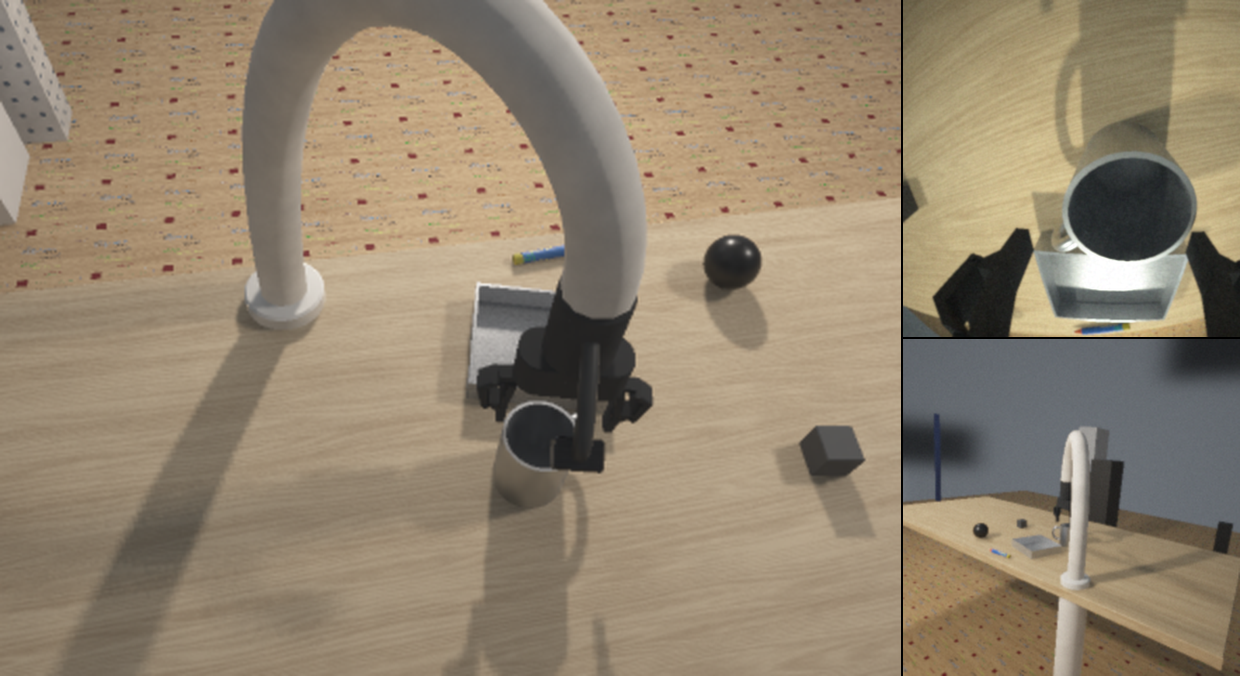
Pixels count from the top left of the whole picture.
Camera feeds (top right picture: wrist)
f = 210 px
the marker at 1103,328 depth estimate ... 11.2 inches.
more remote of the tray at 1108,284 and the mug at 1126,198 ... The tray.
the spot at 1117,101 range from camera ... 6.5 inches.
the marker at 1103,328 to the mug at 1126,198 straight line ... 10.2 inches.
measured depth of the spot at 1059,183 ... 8.0 inches.
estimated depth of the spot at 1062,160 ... 7.6 inches.
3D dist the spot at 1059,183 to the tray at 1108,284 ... 5.9 inches.
